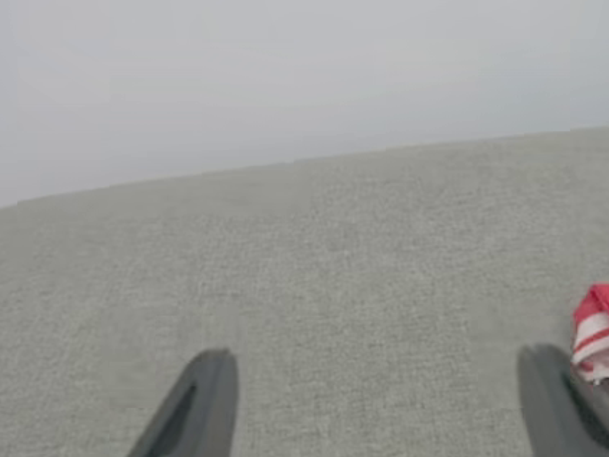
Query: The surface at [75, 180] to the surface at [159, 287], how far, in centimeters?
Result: around 35.8 cm
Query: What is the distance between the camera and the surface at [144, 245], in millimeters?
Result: around 405 mm
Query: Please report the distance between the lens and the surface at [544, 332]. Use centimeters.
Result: around 26.8 cm
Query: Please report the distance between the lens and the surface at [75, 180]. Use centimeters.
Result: around 68.2 cm
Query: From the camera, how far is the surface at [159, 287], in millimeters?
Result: around 360 mm
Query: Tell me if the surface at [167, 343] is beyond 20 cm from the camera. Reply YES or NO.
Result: YES
